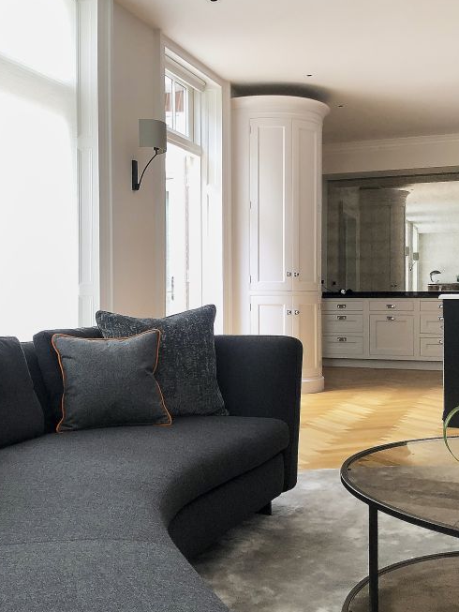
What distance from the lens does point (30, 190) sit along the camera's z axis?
3943 mm

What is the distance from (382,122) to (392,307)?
2.15m

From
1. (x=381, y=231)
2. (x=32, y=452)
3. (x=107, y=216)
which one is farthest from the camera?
(x=381, y=231)

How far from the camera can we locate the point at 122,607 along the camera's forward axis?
1.19m

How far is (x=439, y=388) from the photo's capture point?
7200 mm

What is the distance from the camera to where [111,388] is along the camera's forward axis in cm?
277

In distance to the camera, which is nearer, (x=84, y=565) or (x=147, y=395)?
(x=84, y=565)

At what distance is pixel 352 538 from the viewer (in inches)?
113

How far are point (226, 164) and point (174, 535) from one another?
187 inches

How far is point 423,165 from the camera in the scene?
8778mm

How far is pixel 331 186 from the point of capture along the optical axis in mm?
9530

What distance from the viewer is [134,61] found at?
4863 mm

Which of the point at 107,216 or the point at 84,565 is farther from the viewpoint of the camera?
the point at 107,216

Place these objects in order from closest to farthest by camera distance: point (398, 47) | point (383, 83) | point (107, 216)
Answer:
point (107, 216), point (398, 47), point (383, 83)

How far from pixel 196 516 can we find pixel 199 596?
1.09m

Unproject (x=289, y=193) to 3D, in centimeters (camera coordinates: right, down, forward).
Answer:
(54, -101, 682)

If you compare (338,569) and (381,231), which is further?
(381,231)

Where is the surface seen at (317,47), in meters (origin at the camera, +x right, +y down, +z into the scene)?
(0.65, -1.92, 5.66)

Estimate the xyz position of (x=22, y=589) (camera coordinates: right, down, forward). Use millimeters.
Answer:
(-342, 467, 1257)

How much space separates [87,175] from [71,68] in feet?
2.03

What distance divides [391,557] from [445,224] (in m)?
6.90

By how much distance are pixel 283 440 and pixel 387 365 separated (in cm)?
626

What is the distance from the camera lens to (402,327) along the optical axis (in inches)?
349
